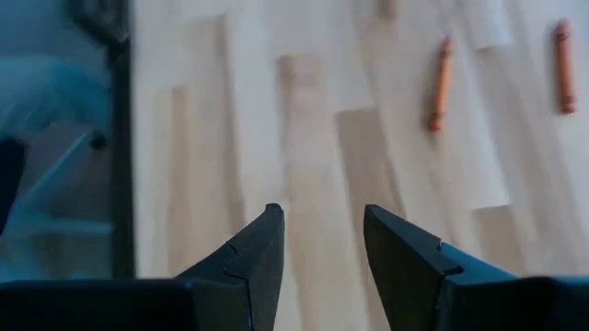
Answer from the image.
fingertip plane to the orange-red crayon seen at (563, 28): 207mm.
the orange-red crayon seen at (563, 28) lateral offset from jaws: 233mm to the right.
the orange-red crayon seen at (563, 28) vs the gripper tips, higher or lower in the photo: Higher.
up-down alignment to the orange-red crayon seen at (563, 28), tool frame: 79mm up.
